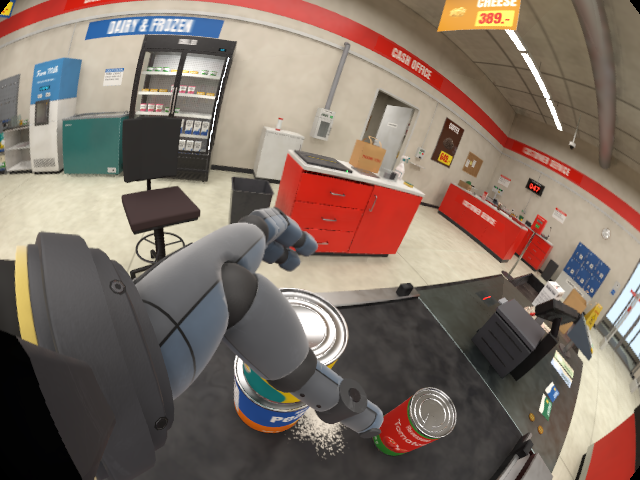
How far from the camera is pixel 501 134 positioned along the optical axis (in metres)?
5.313

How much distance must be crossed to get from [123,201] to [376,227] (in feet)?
6.753

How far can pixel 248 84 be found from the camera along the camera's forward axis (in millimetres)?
2954

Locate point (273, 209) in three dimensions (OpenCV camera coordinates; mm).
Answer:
(-30, -19, 148)

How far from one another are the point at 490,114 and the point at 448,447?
751.8cm

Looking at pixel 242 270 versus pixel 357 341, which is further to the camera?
pixel 357 341

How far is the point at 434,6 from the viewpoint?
2.322 metres

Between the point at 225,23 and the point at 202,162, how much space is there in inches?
87.68

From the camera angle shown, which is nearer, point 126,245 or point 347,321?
point 347,321

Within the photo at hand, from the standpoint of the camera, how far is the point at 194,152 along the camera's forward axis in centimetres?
267.5

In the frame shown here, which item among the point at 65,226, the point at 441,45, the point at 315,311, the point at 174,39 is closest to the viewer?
the point at 315,311

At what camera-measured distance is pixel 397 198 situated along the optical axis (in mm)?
2094

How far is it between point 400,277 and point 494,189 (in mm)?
6296

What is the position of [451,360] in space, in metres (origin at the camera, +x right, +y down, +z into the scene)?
(0.303, 0.277, 0.436)

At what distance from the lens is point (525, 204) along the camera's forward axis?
5141 millimetres

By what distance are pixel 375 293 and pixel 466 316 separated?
32.9 centimetres

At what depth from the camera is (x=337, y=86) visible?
3415 millimetres

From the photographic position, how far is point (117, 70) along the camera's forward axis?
1.938 metres

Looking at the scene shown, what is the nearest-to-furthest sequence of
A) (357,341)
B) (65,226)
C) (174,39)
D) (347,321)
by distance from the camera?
(357,341) → (347,321) → (65,226) → (174,39)

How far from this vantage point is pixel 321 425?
27.0 cm

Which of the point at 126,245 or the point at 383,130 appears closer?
the point at 126,245

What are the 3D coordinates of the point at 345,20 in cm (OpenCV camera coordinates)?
(42.4, -364.8, 270.5)

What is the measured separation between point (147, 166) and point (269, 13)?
10.596ft
